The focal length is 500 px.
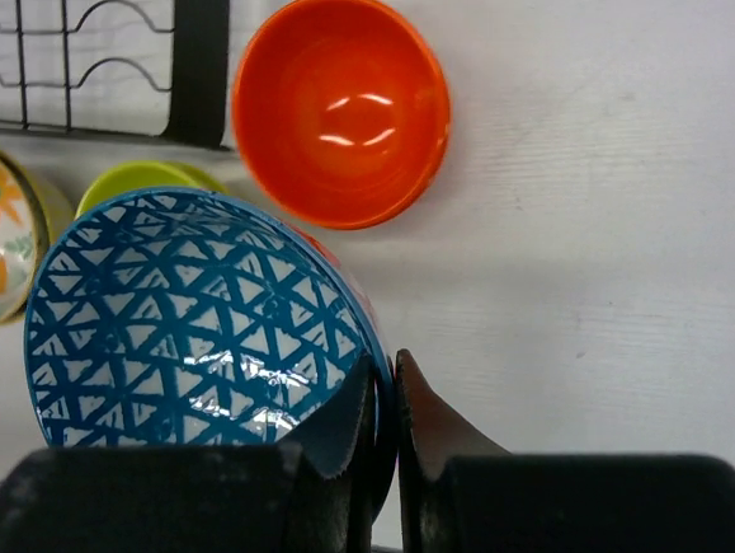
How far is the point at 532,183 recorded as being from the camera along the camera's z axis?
11.47 inches

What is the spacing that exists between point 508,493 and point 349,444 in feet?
0.170

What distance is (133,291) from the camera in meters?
0.171

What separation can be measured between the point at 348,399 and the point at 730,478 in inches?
3.08

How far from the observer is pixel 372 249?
1.064ft

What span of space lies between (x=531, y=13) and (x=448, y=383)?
0.225 m

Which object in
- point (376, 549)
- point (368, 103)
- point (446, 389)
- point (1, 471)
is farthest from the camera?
point (1, 471)

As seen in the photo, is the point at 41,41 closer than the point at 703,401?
No

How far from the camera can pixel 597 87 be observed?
27.6cm

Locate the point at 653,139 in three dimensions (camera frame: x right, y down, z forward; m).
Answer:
(0.159, -0.076, 0.270)

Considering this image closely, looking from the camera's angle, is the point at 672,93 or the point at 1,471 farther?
the point at 1,471

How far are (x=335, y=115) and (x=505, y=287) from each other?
143mm

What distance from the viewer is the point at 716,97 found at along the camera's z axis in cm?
25.9

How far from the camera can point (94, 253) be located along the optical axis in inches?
6.25

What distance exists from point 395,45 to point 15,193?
0.300 m

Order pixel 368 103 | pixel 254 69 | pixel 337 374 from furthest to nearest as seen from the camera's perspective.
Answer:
pixel 368 103, pixel 254 69, pixel 337 374

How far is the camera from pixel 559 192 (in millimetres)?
288

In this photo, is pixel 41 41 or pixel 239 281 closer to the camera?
pixel 239 281

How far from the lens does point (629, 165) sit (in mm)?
275

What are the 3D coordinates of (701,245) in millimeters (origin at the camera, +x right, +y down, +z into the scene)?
(187, -17, 269)

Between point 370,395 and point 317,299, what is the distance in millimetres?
64

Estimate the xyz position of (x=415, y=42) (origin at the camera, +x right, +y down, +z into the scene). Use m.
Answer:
(0.022, -0.108, 0.233)

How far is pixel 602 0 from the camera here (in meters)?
0.270
